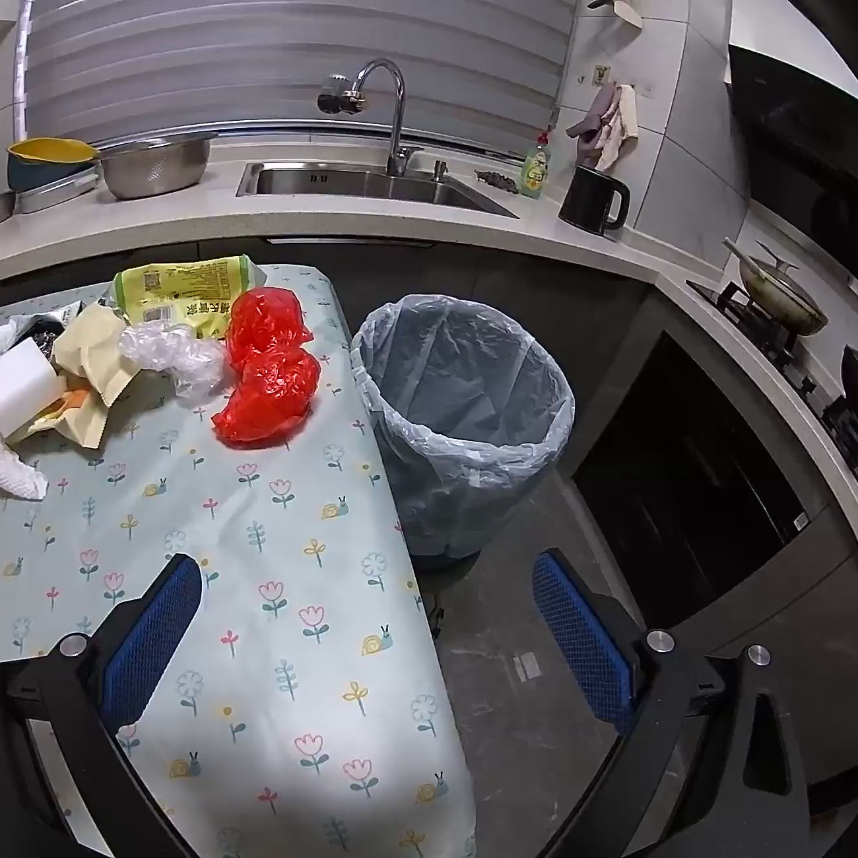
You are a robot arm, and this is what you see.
<question>For someone being photographed and looking back at this camera, is the flowered cloth near (298, 722) on their left or right?</question>
<answer>right</answer>
<question>Which way, left or right, is the correct direction to pan the camera to centre the red plastic bag near (268, 403)?</question>
<answer>left</answer>
